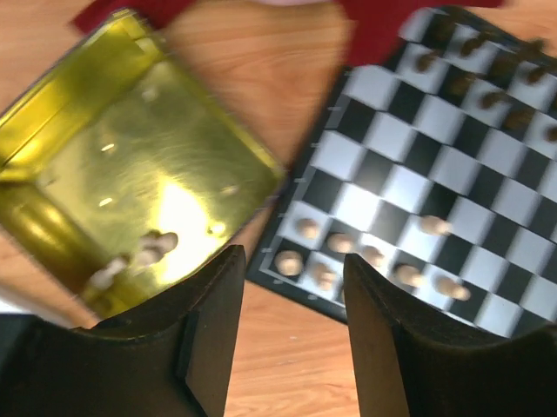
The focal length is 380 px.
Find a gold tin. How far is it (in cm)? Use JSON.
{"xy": [117, 158], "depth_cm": 30.7}
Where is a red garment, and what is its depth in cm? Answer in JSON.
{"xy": [379, 36], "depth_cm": 20.4}
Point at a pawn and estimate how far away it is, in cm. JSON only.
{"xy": [494, 97], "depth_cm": 31.1}
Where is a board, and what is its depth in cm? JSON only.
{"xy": [414, 155], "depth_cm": 31.4}
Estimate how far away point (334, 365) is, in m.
0.34
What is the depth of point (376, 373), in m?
0.09
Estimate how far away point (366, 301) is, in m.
0.10
